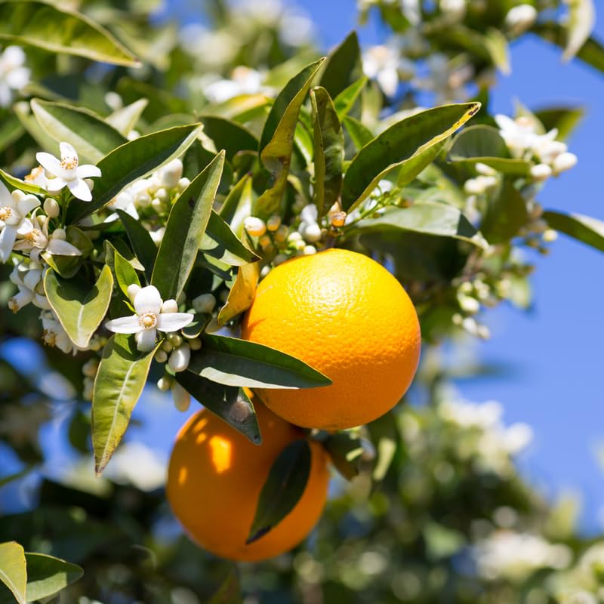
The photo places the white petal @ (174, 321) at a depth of 508 mm.
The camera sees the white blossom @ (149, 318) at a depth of 505 mm.
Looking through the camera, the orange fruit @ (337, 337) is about 513 mm away.
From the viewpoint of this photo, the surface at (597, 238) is 634 mm away.
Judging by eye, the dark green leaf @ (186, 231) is 521 mm from the camera.
